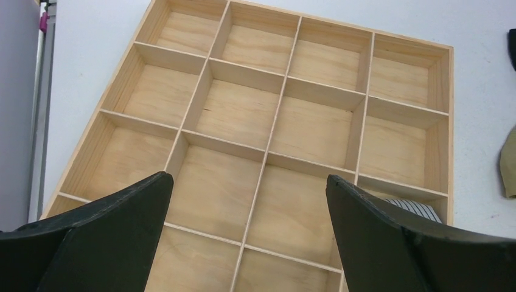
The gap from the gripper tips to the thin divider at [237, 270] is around 167 mm.
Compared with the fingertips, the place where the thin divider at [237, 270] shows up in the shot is lower.
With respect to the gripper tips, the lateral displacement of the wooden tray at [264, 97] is 14 mm to the right.
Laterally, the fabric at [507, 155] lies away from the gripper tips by 350 mm to the right.
